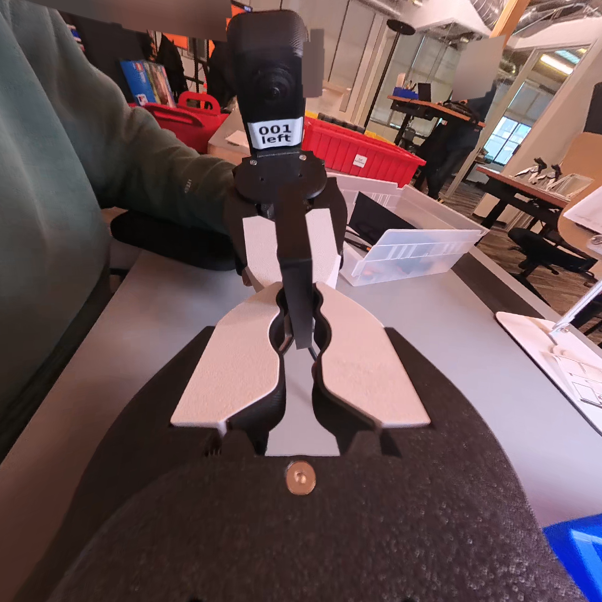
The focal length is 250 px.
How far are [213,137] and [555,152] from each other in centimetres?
565.8

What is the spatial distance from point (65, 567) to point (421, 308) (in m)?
0.419

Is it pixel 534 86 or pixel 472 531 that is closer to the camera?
pixel 472 531

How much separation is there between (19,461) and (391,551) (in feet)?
0.700

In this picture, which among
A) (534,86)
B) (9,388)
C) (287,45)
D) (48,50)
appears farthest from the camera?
(534,86)

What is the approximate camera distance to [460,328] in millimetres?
378

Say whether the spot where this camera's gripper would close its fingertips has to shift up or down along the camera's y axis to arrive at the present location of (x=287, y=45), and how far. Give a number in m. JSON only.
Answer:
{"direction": "up", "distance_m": 0.121}

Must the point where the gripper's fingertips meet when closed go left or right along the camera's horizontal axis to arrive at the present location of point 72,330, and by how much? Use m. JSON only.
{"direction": "left", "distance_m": 0.194}

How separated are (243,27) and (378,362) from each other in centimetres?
17.2

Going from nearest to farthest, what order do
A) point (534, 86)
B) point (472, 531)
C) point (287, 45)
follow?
point (472, 531), point (287, 45), point (534, 86)

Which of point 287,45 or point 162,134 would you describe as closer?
point 287,45

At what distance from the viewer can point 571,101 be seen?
11.653 feet

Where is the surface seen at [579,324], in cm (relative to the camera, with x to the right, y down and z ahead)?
(173.3, 14.6, 157.3)

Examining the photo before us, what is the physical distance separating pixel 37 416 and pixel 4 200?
148 mm

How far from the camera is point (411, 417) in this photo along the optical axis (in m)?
0.064

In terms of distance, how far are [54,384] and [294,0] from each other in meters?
7.546

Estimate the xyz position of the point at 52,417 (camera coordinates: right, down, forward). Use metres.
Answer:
(-0.163, 0.076, 0.166)

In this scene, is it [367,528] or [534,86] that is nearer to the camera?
[367,528]

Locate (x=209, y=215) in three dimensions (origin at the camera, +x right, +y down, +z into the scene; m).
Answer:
(-0.111, -0.104, 0.309)

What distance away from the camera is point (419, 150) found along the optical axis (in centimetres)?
346.0

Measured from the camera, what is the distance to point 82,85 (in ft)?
0.844

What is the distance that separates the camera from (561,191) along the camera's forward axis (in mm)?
1636

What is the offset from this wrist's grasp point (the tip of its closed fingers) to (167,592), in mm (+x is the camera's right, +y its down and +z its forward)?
(-19, 51, -107)

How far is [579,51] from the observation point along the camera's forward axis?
368.1 cm

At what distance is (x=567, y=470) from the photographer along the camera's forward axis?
242mm

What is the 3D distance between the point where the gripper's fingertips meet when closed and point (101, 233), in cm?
24.5

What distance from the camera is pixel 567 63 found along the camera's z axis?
3927 millimetres
